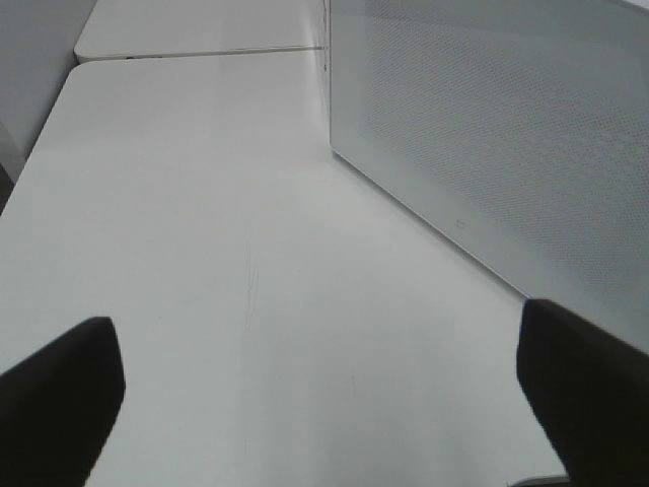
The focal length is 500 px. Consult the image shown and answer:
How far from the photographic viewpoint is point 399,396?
37.9 centimetres

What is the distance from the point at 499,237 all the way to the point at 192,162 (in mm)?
337

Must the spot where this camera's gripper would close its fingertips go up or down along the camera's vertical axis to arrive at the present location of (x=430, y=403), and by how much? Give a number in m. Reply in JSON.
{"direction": "down", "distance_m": 0.104}

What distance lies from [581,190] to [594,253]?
0.153 ft

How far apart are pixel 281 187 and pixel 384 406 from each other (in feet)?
0.824

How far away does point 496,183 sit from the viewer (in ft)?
1.240

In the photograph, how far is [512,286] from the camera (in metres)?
0.431

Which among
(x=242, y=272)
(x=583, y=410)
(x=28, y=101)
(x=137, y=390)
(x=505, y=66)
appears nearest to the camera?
(x=583, y=410)

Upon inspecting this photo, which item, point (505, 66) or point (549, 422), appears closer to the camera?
point (549, 422)

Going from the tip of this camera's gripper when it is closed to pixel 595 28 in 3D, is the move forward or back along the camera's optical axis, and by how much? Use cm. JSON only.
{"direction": "forward", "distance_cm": 14.6}

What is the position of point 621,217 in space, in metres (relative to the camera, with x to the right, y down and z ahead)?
(0.182, -0.002, 0.308)

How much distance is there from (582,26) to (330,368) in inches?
11.27

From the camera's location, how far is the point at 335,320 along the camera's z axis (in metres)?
0.424

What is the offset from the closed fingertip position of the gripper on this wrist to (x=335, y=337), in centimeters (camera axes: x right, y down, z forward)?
(1.0, 6.4, 29.2)

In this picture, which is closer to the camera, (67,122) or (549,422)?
(549,422)

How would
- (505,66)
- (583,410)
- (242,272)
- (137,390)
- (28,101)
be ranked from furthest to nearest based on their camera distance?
1. (28,101)
2. (242,272)
3. (137,390)
4. (505,66)
5. (583,410)

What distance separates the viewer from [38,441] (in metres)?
0.088

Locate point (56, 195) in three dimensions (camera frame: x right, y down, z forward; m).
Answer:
(-0.282, -0.028, 0.535)

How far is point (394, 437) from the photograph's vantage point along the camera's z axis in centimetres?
35.9

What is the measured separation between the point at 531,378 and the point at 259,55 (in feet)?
2.174

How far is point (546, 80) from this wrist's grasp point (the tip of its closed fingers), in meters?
0.255

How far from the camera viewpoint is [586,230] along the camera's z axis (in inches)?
13.12

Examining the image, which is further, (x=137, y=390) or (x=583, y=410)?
(x=137, y=390)

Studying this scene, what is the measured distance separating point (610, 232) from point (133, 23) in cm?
72.5

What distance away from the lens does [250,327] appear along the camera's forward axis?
42.2cm

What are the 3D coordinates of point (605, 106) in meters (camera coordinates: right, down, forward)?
(0.158, -0.064, 0.282)

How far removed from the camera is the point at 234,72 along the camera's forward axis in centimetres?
67.9
